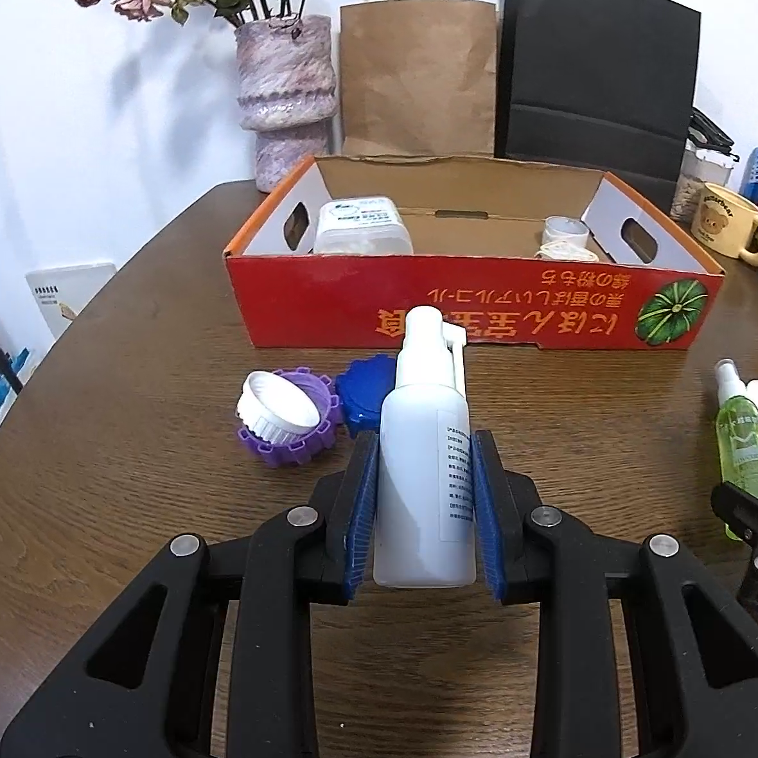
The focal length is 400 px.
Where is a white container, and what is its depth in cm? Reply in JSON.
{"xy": [424, 500], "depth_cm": 9.5}
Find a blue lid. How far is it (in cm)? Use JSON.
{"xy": [367, 381], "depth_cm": 20.5}
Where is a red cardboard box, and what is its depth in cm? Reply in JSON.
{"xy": [474, 216], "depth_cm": 41.2}
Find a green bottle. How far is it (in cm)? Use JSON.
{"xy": [745, 460], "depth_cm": 14.9}
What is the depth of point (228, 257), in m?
0.199
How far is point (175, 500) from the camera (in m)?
0.157
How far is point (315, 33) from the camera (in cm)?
35.1
